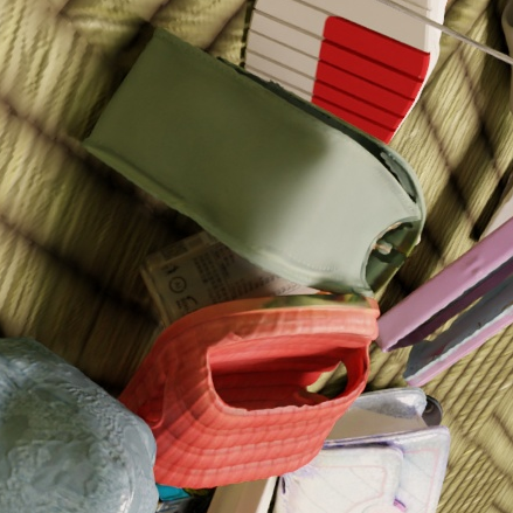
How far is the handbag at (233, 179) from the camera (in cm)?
46.4
